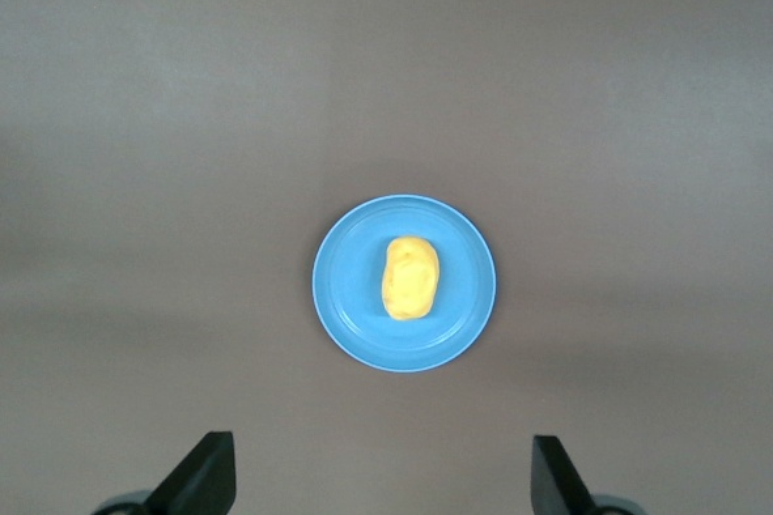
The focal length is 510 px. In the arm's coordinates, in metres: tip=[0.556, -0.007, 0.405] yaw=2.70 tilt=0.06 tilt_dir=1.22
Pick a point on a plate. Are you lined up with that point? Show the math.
Plate: at (347, 298)
Going straight down, the gripper lands at: (405, 259)
Gap right in the picture: about -0.067 m
Gap up in the picture: about -0.050 m
Picture right, in the arm's axes = (cos(yaw), sin(yaw)) = (cos(2.70), sin(2.70)) = (-0.904, 0.427)
Picture up, in the arm's axes = (-sin(yaw), cos(yaw)) = (-0.427, -0.904)
Move = gap right * picture right + gap up * picture up = -0.067 * (-0.904, 0.427) + (-0.050) * (-0.427, -0.904) = (0.082, 0.017) m
Goal = tip + move = (0.556, -0.007) + (0.082, 0.017) = (0.638, 0.010) m
Length of the move = sqrt(0.082^2 + 0.017^2) = 0.084 m
Lined up (within 0.02 m)? 0.084 >= 0.02, so no
